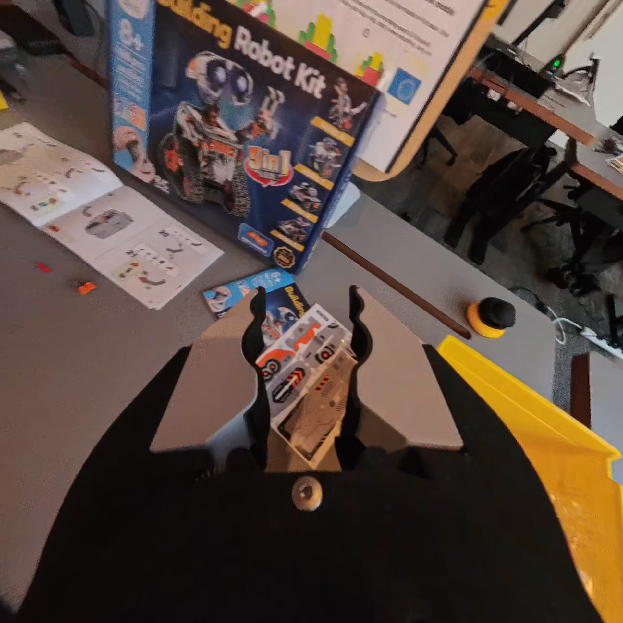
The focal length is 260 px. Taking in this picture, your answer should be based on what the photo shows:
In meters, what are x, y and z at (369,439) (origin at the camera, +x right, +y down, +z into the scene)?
(0.016, 0.035, 0.072)

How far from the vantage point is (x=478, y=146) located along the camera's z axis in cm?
258.8

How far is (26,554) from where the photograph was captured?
0.681 feet

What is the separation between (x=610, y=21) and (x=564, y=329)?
10.493ft

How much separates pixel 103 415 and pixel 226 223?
267 millimetres

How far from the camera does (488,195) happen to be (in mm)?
1702

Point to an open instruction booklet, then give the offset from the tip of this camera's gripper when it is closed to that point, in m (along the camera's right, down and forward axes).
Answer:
(128, 236), offset (-0.247, -0.089, 0.202)

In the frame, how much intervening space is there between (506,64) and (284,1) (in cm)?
128.6

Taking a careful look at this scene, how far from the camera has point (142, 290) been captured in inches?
12.96

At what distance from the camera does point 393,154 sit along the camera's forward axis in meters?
0.326

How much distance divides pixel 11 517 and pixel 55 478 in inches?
1.30

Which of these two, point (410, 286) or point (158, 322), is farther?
point (410, 286)

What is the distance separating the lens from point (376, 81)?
0.299m

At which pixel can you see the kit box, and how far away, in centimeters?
(236, 135), 30.5 centimeters

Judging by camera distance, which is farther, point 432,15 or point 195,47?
point 195,47

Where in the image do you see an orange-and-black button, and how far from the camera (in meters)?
[489, 318], 0.422 meters

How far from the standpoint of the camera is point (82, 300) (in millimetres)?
307

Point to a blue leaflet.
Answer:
(265, 282)

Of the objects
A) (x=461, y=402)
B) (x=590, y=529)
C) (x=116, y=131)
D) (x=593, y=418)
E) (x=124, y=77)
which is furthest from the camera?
(x=593, y=418)

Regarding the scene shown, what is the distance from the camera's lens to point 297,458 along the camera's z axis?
28.8cm

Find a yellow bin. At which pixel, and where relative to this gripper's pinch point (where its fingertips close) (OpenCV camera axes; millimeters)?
(539, 438), offset (281, 169, 167)

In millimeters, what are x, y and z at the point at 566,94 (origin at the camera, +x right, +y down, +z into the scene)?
(1190, -1015, 1221)

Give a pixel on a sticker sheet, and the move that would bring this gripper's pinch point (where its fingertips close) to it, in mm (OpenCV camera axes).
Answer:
[310,364], offset (0, 82, 187)
